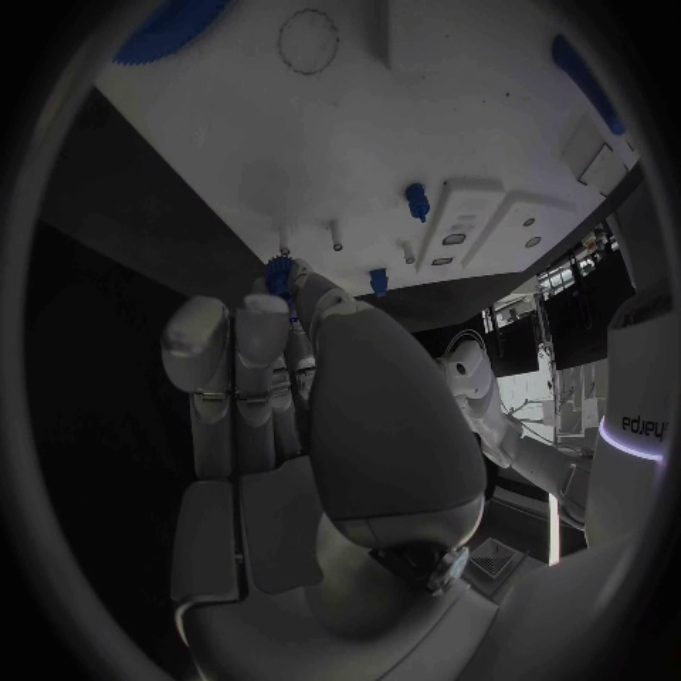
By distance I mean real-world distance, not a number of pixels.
line length pixel (240, 295) to pixel (285, 180): 6.5 inches
pixel (485, 226) vs pixel (498, 356) nearer: pixel (485, 226)
farther from viewpoint pixel (285, 180) vs pixel (322, 134): pixel (285, 180)
depth reading for pixel (170, 274): 6.0 inches
distance to pixel (240, 295) minus distance to pixel (328, 223): 3.6 inches
